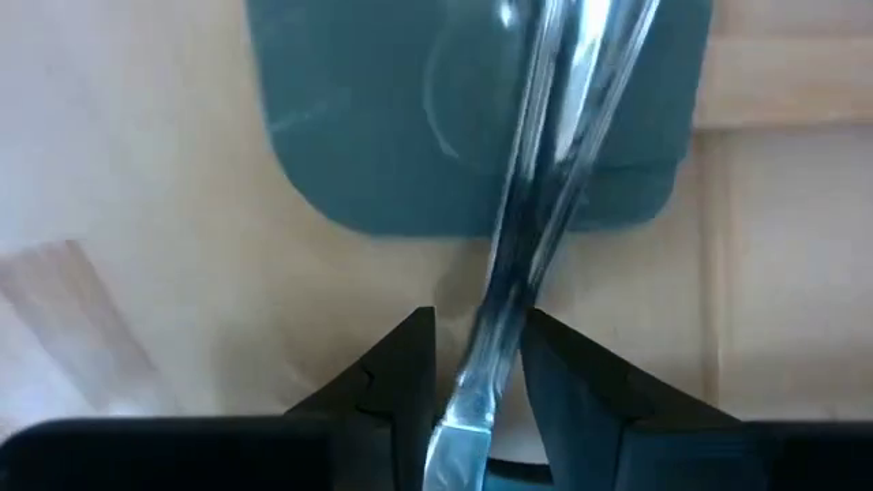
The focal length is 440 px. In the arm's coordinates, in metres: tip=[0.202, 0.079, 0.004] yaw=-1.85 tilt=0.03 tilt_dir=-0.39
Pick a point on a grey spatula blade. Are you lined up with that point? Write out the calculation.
Grey spatula blade: at (356, 124)
Spot straight below the gripper: (481, 325)
Offset right in the picture ≈ -0.026 m
Offset up in the picture ≈ 0.049 m
Picture right, in the arm's axes = (cos(yaw), sin(yaw)) = (cos(-1.85), sin(-1.85)) = (-0.276, -0.961)
Picture up, in the arm's axes = (-sin(yaw), cos(yaw)) = (0.961, -0.276)
Move = offset right × picture right + offset up × picture up = -0.026 × (-0.276, -0.961) + 0.049 × (0.961, -0.276) = (0.054, 0.011) m
Target = tip + move = (0.202, 0.079) + (0.054, 0.011) = (0.256, 0.090) m
Distance to move = √(0.054² + 0.011²) = 0.055 m
Lined up (within 0.02 m)? 0.055 ≥ 0.02, so no
